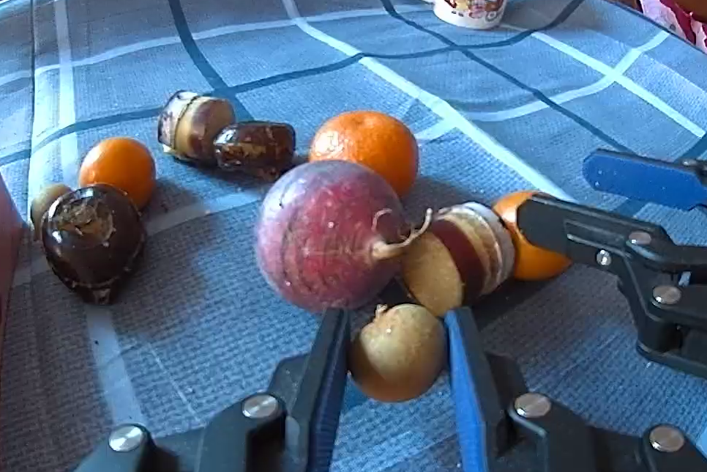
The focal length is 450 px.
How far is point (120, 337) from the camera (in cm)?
13.2
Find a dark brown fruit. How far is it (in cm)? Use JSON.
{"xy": [94, 230], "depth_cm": 13.6}
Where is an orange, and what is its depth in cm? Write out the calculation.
Location: (366, 138)
Edge pixels: (321, 126), (418, 165)
Size in the image = sqrt((418 - 321)**2 + (165 - 126)**2) = 105 px
Physical size ~ 4.5 cm
Depth = focal length * physical size / size in the image = 450 * 4.5 / 105 = 19.3 cm
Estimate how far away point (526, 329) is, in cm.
16.1
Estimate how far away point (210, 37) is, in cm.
33.1
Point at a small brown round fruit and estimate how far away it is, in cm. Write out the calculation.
Location: (399, 352)
Edge pixels: (364, 327), (433, 381)
Size in the image = sqrt((433 - 364)**2 + (381 - 327)**2) = 88 px
Physical size ~ 2.3 cm
Depth = focal length * physical size / size in the image = 450 * 2.3 / 88 = 11.8 cm
